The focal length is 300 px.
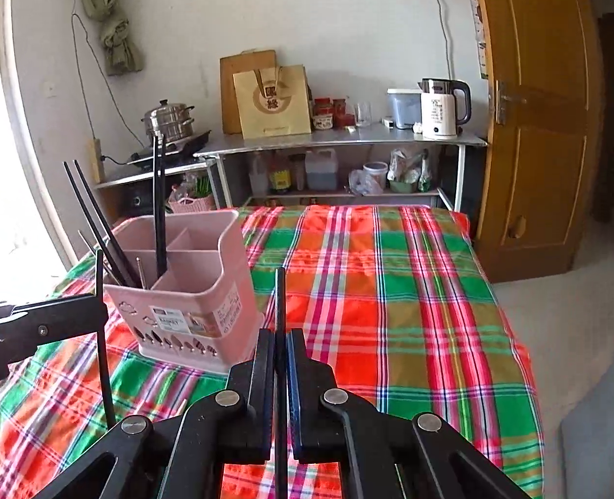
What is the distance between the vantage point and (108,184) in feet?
4.090

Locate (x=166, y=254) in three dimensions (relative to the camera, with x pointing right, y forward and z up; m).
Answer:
(-0.138, 0.275, -0.004)

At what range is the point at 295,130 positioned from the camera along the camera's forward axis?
1.267m

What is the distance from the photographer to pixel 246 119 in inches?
48.93

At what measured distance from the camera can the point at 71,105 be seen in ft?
3.353

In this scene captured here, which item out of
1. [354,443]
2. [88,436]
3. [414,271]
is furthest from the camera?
[414,271]

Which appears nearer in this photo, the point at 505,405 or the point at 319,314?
the point at 505,405

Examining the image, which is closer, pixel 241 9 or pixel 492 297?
pixel 492 297

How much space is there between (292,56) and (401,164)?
2.545ft

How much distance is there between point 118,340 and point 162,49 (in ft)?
5.590

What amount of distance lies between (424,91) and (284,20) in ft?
2.668

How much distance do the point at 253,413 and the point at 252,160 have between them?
1499 mm

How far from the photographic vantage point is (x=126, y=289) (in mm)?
248

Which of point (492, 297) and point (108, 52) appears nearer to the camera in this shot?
point (492, 297)

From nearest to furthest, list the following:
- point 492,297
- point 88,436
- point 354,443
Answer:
point 354,443 → point 88,436 → point 492,297

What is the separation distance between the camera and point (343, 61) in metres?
1.292

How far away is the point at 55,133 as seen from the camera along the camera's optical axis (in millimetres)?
971

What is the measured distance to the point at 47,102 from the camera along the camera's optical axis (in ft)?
2.886

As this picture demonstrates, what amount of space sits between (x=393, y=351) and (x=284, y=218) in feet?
1.138

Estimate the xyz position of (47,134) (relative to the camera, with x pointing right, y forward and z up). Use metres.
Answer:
(-1.177, 0.926, 0.561)

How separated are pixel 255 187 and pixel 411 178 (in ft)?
2.636

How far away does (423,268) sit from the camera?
407 millimetres

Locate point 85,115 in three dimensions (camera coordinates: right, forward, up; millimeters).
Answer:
(-1115, 1122, 719)
